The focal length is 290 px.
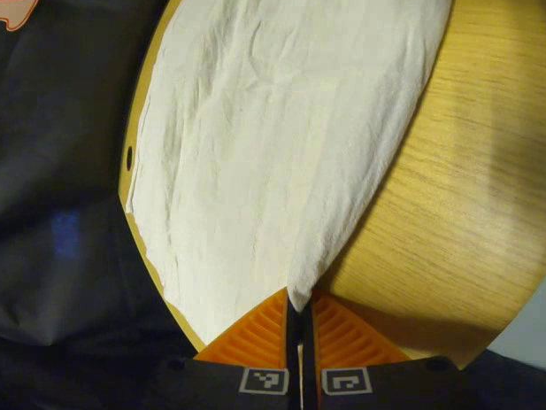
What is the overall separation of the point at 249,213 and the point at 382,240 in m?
0.093

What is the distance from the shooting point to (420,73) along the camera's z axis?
87 millimetres

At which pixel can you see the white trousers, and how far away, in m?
(288, 80), 0.145 m

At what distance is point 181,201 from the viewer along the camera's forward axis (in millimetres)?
266

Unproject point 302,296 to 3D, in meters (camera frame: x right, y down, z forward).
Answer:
(0.013, 0.051, 0.132)

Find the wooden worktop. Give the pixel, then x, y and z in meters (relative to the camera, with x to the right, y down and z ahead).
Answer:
(500, 143), at (0.076, -0.022, 0.070)

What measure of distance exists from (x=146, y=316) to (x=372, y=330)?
2.373ft

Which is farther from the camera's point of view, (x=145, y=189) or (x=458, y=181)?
(x=145, y=189)

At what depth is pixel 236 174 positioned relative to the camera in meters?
0.189

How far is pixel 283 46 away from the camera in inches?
5.78

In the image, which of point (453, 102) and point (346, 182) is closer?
point (453, 102)

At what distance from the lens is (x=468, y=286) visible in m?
0.084

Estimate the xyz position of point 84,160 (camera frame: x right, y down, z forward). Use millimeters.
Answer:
(-433, -97, 535)

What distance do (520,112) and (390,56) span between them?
58 millimetres

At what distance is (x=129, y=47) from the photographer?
49.2 centimetres

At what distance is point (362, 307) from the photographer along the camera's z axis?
12.3cm

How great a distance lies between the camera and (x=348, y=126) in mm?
114

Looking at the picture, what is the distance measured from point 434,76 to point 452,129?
26 millimetres

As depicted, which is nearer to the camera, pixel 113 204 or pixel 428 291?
pixel 428 291
